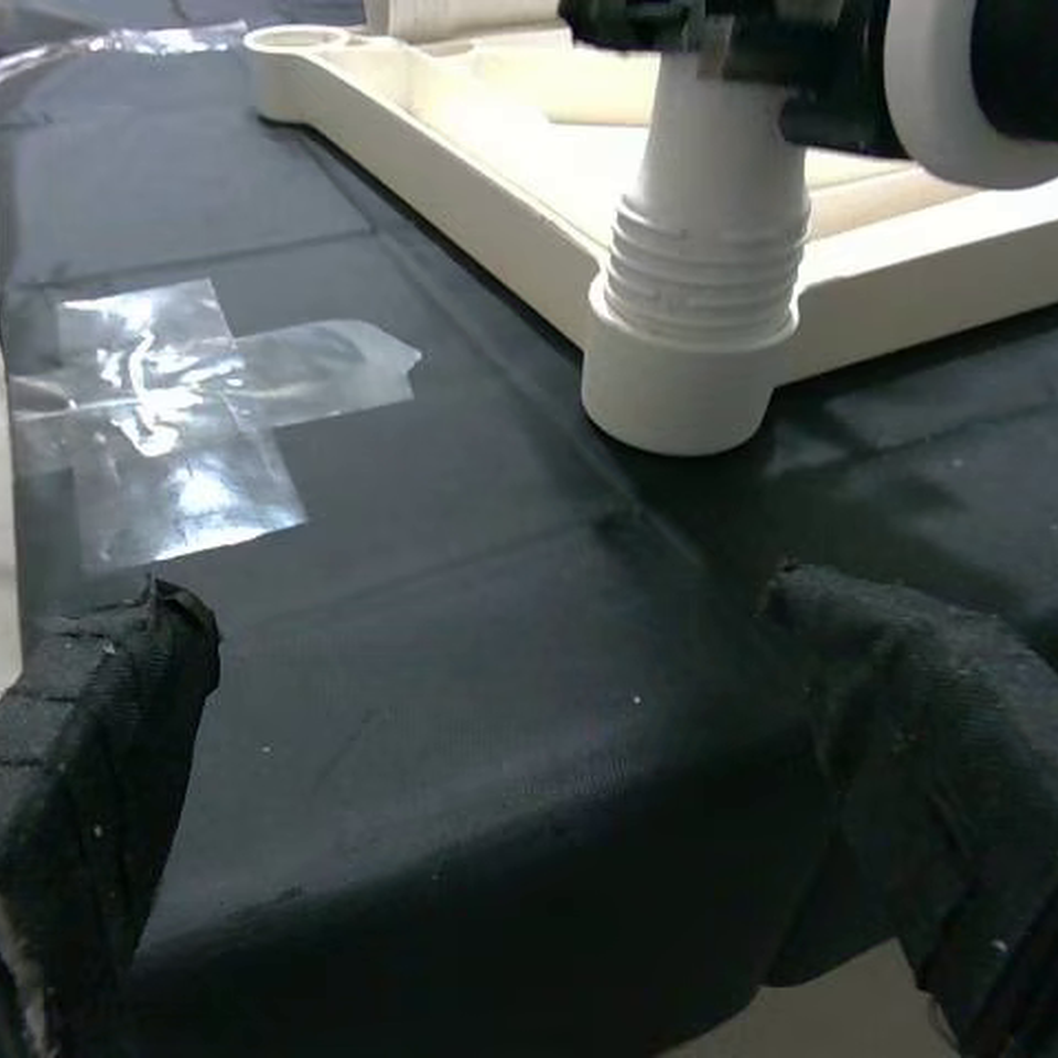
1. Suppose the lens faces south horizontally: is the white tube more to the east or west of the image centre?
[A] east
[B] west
B
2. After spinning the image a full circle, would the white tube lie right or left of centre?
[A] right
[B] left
A
